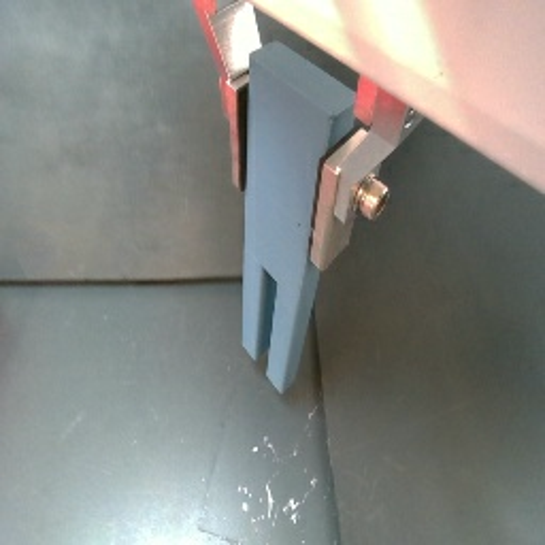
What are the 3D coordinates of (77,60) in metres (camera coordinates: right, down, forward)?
(-0.149, -0.127, 0.261)

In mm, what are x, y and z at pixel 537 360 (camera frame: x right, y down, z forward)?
(126, 30, 153)

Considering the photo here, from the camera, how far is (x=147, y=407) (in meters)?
0.24

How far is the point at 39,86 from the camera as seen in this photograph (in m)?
0.26

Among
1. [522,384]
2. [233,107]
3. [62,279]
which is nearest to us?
[233,107]

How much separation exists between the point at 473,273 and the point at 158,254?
22.9cm

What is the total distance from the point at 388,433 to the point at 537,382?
0.07m

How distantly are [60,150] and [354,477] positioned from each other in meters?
0.28

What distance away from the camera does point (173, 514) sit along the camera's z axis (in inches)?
8.04

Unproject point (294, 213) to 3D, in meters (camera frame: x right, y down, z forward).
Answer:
(0.013, -0.020, 0.148)

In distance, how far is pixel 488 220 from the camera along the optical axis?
0.625 ft

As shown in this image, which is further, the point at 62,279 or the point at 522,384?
the point at 62,279

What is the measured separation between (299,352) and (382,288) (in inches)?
2.77

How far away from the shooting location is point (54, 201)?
0.27 meters

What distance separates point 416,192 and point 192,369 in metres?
0.19

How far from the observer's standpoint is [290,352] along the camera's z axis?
19.5 centimetres

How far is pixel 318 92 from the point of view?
0.370ft

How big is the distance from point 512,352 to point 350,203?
111 mm

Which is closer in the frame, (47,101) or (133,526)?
(133,526)

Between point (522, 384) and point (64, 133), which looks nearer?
point (522, 384)

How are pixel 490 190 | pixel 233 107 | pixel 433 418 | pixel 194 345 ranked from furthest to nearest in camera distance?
pixel 194 345 > pixel 490 190 > pixel 433 418 > pixel 233 107

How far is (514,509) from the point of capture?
141 mm

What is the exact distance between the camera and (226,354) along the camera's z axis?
25.8 centimetres
